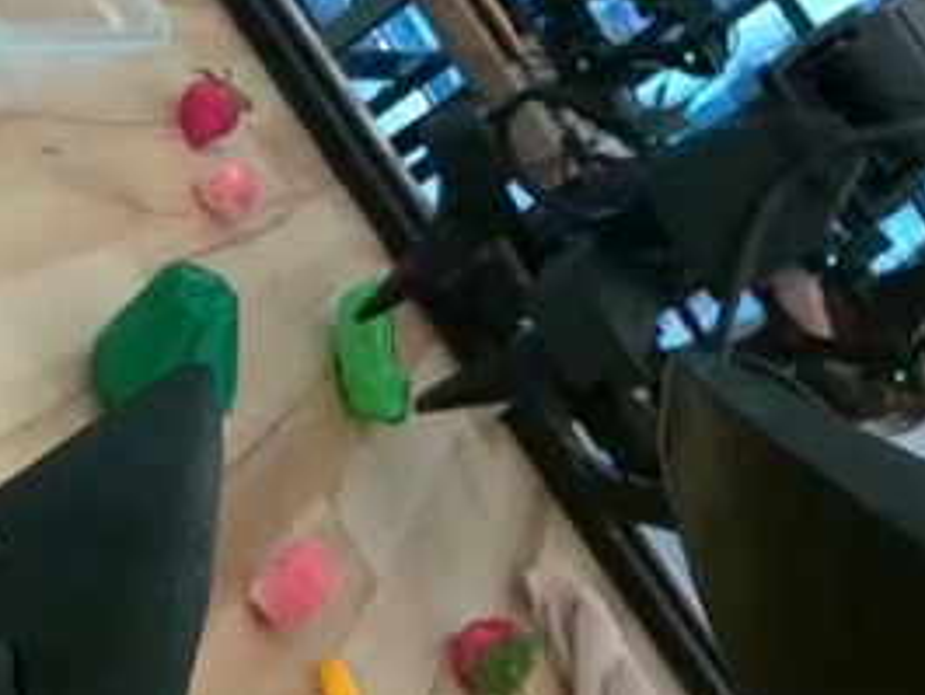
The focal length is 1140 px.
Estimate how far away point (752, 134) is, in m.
0.422
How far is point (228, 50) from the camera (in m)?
0.727
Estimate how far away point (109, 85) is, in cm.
53.5
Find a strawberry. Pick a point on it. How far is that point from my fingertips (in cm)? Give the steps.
Where the fingertips would meet: pixel (436, 409), depth: about 11.0 cm
Strawberry: pixel (497, 651), depth: about 48.3 cm
Forward = object depth - fingertip depth = 48.3 - 11.0 = 37.3 cm
Right of the fingertips: about 6.1 cm
Down from the fingertips: about 16.9 cm
Total distance = sqrt(forward^2 + right^2 + down^2) = sqrt(37.3^2 + 6.1^2 + 16.9^2) = 41.4 cm
